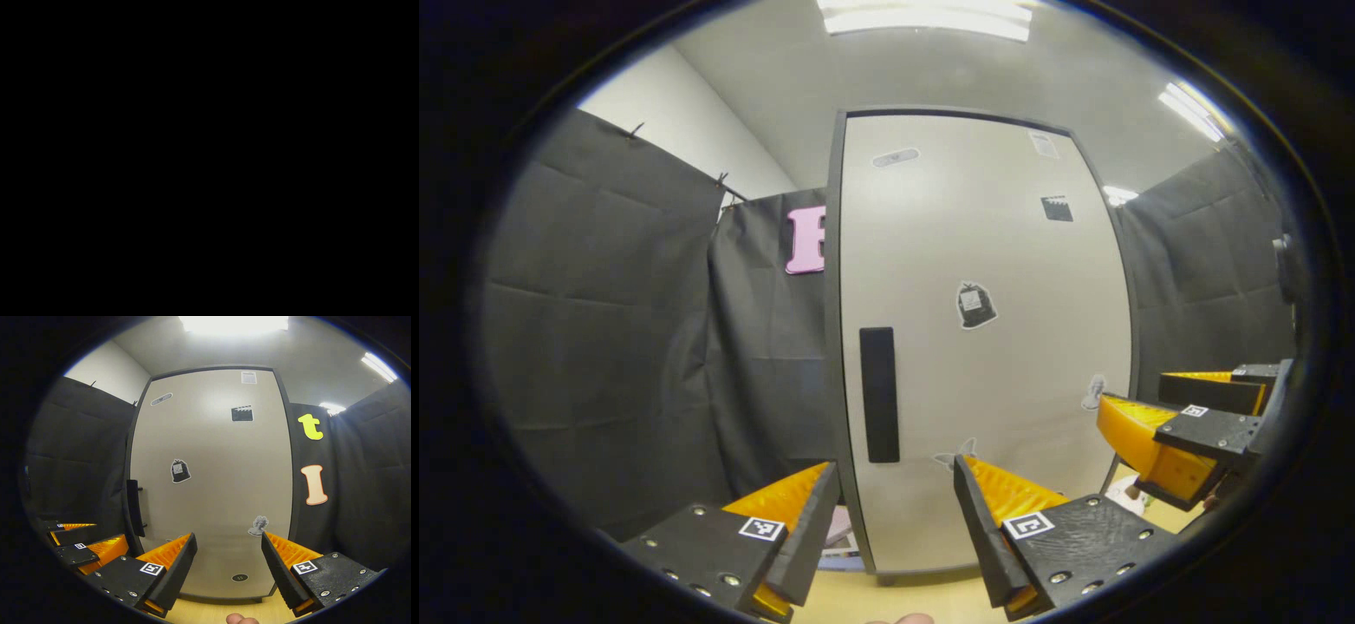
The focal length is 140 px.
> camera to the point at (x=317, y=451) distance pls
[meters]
0.625 metres
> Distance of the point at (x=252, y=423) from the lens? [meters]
0.233 metres
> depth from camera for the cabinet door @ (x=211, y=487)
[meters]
0.240 metres
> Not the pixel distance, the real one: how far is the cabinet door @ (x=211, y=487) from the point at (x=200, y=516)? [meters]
0.066 metres
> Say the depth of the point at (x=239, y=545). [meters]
0.221 metres
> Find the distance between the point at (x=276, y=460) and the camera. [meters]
0.218 metres
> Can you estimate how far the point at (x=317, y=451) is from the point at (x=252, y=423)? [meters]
0.713 metres
